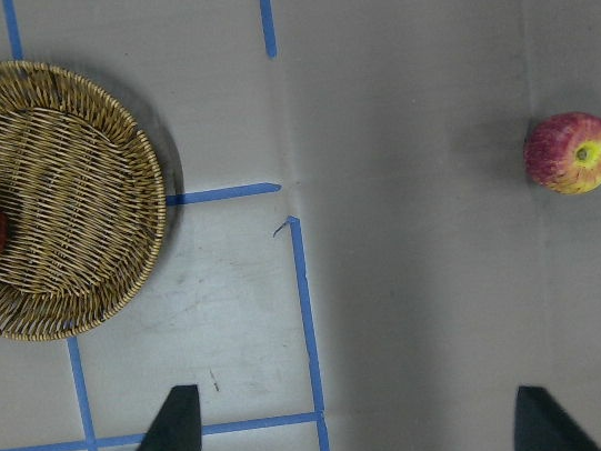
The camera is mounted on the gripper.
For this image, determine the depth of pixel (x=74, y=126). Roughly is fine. 485 mm.
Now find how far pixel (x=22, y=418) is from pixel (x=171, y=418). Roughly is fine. 488 mm.
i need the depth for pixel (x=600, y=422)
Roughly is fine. 519 mm.
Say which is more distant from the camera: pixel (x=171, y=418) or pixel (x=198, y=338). Pixel (x=198, y=338).
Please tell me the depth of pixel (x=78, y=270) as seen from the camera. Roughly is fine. 499 mm.
